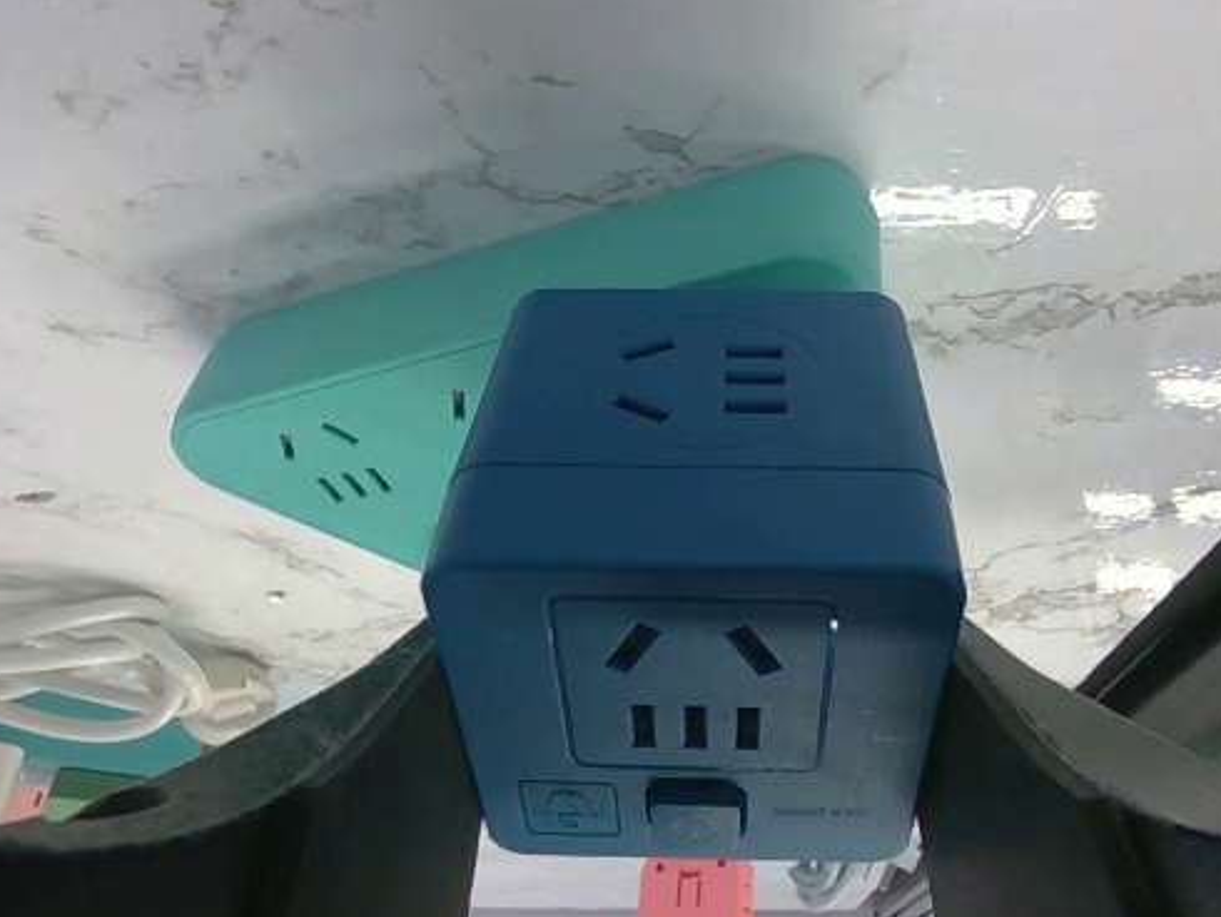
Q1. When the teal triangular socket block @ (x=459, y=382) is pulled away from the blue cube socket, which side of the teal triangular socket block @ (x=459, y=382) goes first, left or right?
A1. Left.

Q2. Dragging both straight at the camera, does the pink cube @ (x=691, y=905) reach it before the blue cube socket?
A2. No.

Q3. After a quarter turn clockwise of the image, which of the blue cube socket or the teal triangular socket block @ (x=459, y=382) lies closer to the left edge?
A3. The blue cube socket.

Q4. If the gripper traveled in a straight line from the camera to each object, which trip would be shorter, the blue cube socket or the pink cube @ (x=691, y=905)?
A4. The blue cube socket.

Q5. Sweeping upward from the bottom border of the picture, would the blue cube socket be reached after the pink cube @ (x=691, y=905)?
A5. Yes.

Q6. Split the photo with one vertical cut so the blue cube socket and the teal triangular socket block @ (x=459, y=382) land in different parts: is the teal triangular socket block @ (x=459, y=382) in the left or right part?
A6. Left.

